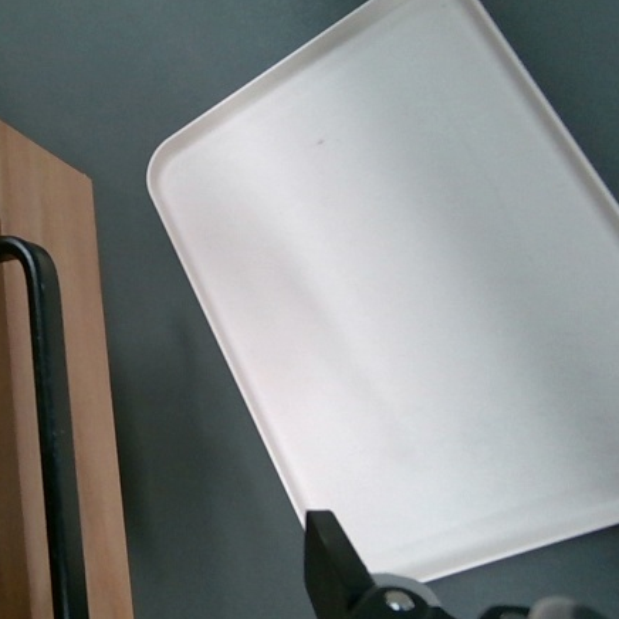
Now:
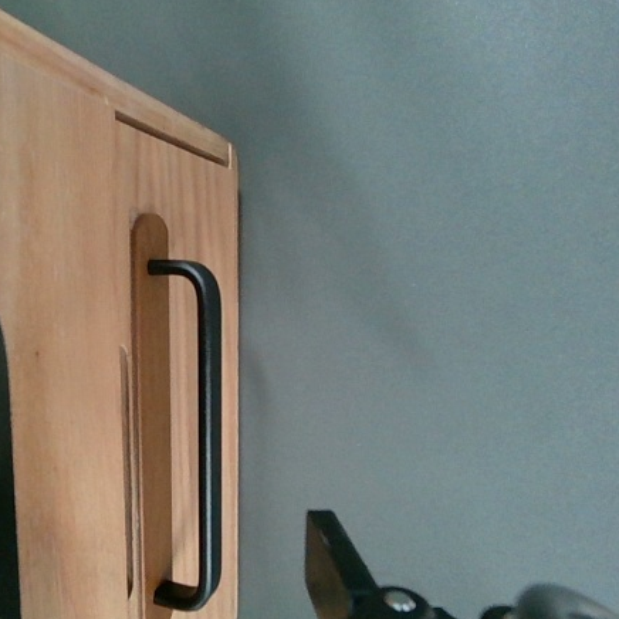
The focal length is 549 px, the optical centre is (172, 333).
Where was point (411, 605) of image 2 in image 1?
on the gripper
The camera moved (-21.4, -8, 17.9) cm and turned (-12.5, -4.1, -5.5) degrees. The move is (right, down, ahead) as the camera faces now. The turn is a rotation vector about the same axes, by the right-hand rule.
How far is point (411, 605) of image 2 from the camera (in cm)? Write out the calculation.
In image 1: it moves with the camera, so can't triangulate
Depth ≈ 9.3 cm
